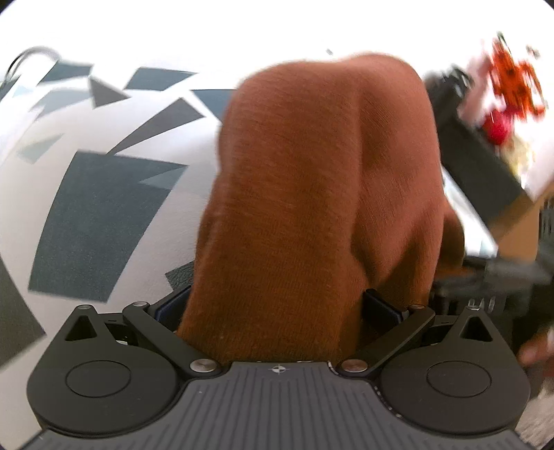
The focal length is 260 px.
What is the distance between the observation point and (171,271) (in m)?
0.153

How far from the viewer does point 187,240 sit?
17.2 centimetres

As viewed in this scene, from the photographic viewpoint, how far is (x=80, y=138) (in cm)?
19.0

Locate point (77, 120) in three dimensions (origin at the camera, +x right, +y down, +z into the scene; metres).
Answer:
(-0.217, -0.121, 0.203)

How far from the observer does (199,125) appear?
265 mm

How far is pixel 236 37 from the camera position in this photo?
34.0 cm

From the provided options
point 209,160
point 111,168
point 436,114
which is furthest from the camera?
point 436,114

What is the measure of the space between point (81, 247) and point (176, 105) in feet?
0.722

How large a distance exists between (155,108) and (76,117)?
0.324 ft

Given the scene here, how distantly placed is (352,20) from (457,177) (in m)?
0.418

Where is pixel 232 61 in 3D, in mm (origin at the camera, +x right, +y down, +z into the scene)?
(-74, -293, 374)

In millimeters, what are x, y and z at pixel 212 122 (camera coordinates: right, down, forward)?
(-74, -127, 278)

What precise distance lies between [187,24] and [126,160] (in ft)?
0.961

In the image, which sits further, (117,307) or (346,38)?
(346,38)

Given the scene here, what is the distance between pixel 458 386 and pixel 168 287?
0.492 ft

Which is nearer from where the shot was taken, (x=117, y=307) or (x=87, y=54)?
(x=117, y=307)

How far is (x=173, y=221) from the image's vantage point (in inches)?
6.96

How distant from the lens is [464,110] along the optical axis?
51.8 cm

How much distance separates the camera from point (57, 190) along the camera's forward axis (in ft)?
0.489

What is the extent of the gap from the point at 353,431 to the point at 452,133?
68.0cm

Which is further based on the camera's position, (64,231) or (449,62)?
(449,62)

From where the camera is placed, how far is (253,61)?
1.252 feet

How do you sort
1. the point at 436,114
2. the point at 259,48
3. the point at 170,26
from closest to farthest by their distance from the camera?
the point at 170,26, the point at 259,48, the point at 436,114
